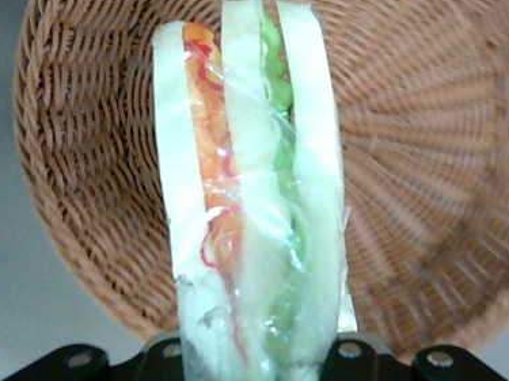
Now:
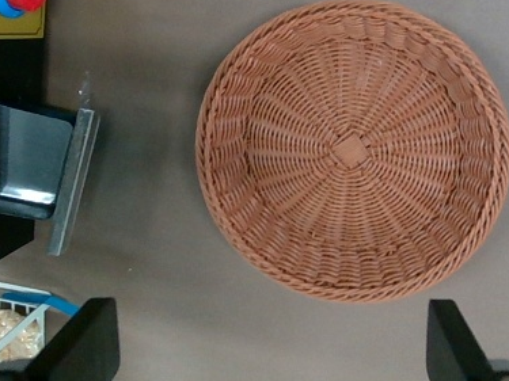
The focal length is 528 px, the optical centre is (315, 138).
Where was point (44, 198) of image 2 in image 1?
out of view
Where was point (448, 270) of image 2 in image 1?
hidden
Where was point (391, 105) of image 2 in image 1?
[402, 72]
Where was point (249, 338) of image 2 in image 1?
[26, 357]
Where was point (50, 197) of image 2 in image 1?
out of view
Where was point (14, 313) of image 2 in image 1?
out of view
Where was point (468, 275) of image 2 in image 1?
hidden
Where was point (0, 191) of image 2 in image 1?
out of view
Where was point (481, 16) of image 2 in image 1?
out of view
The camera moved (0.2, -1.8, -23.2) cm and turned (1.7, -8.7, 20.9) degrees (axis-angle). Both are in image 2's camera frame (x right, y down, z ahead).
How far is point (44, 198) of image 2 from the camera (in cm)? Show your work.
In image 1: out of view, so can't triangulate
Estimated depth ≈ 53.5 cm
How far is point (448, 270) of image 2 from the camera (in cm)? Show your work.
In image 1: hidden, so can't triangulate
Estimated depth ≈ 49.9 cm
